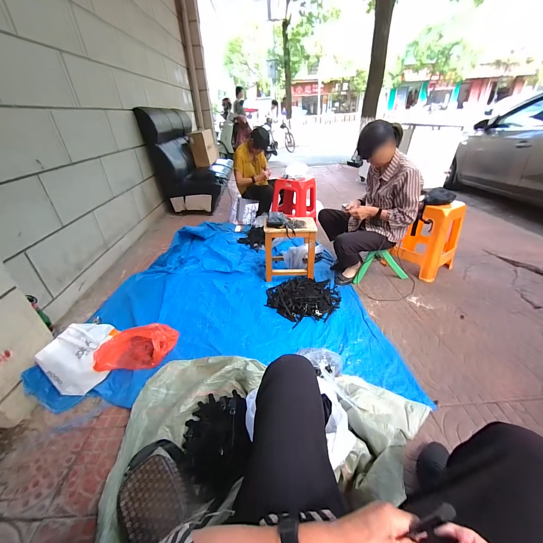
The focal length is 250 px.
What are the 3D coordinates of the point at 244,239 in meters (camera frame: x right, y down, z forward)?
(-0.238, -0.279, 2.210)

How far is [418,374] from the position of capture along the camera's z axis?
1037 mm

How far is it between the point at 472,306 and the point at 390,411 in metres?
0.959

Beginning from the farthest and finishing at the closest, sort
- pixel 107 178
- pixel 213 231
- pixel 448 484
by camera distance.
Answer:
pixel 213 231 → pixel 107 178 → pixel 448 484

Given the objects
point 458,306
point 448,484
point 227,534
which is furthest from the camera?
point 458,306

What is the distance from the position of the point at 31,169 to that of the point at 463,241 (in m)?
3.013

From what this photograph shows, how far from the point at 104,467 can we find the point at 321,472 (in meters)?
0.760

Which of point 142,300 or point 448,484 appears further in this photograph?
point 142,300

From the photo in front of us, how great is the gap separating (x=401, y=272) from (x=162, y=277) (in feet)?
5.227

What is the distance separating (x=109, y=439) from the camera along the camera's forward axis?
882mm

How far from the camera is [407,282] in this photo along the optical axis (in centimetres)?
162.6

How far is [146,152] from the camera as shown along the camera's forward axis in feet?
7.481

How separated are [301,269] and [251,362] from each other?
84.6 cm

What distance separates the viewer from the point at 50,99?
4.472ft

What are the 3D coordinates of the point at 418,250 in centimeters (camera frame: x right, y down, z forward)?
(107.6, -15.1, 185.7)

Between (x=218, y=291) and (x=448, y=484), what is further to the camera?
(x=218, y=291)

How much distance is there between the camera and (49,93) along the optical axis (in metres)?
1.358

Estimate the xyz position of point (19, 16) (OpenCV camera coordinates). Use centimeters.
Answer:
(-118.8, -120.4, 120.1)

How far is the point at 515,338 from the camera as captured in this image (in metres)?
1.161

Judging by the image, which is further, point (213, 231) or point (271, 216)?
point (213, 231)

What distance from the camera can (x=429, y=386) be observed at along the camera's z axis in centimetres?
98.5

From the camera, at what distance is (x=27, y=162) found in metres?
1.232

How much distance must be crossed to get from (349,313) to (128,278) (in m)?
1.406
